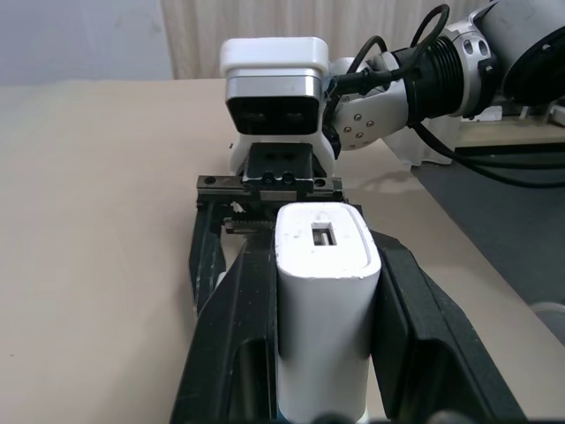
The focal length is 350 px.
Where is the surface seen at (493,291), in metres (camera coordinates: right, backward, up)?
(0.122, -0.201, -0.046)

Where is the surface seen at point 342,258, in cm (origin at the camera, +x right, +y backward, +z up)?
(1.3, -7.3, -1.0)

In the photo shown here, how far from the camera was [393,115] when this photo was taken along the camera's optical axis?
258 mm

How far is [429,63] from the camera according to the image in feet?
0.808

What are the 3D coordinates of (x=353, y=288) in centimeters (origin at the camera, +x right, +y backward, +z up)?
(1.4, -6.9, -1.5)

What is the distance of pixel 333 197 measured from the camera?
0.180 meters

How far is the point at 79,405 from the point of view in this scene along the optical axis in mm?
150

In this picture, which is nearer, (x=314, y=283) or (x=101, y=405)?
(x=314, y=283)

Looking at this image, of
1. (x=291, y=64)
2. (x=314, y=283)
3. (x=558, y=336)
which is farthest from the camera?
(x=558, y=336)

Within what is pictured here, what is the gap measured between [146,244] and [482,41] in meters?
0.274

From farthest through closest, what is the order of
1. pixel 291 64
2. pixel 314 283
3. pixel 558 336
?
1. pixel 558 336
2. pixel 291 64
3. pixel 314 283

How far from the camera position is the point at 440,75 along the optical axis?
245 mm

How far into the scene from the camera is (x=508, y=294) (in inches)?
7.81

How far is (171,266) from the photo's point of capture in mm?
221

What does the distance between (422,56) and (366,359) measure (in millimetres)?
237

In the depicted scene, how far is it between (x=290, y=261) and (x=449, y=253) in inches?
7.50

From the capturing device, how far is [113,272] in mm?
218

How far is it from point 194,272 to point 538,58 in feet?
0.811

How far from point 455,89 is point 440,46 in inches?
1.30

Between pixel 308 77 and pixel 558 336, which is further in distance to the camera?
pixel 558 336

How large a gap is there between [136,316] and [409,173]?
256 mm

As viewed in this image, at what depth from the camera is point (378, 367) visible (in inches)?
2.92

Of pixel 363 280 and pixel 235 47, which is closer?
pixel 363 280
